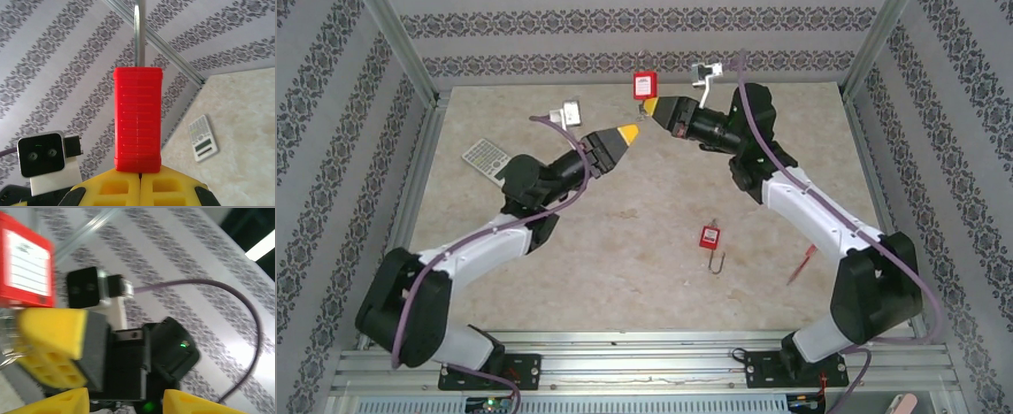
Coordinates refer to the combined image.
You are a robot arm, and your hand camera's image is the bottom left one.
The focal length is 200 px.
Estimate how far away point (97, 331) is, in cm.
14.2
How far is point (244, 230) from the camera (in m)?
2.289
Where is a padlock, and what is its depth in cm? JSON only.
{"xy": [13, 263], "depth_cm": 10.3}
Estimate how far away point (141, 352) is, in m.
0.165
